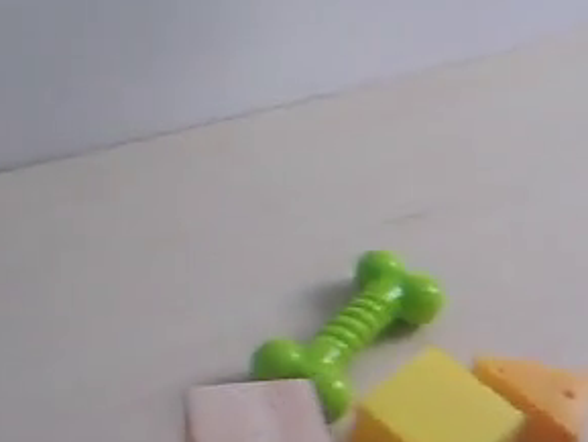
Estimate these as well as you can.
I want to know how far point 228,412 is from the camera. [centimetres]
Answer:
45.8 centimetres
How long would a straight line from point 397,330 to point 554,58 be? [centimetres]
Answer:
37.9 centimetres
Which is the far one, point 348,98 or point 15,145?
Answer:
point 348,98
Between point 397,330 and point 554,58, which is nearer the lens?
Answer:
point 397,330
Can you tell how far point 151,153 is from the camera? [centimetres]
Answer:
69.1 centimetres
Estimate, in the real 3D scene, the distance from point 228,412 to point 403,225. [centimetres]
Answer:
25.3 centimetres
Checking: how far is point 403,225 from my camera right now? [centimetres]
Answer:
67.2 centimetres
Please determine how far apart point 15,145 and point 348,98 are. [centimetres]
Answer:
25.8 centimetres
